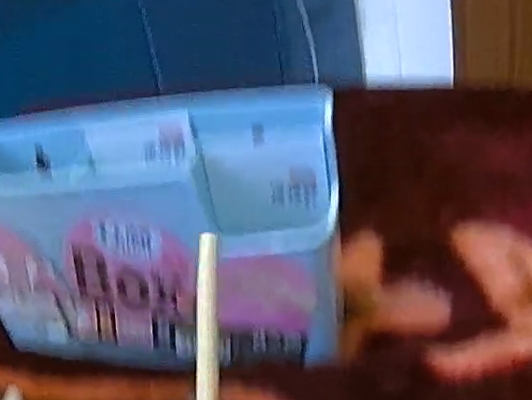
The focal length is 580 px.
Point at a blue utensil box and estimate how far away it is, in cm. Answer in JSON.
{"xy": [77, 214], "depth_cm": 23.4}
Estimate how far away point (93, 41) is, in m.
0.912
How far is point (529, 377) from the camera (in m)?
0.217
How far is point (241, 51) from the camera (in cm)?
118.6
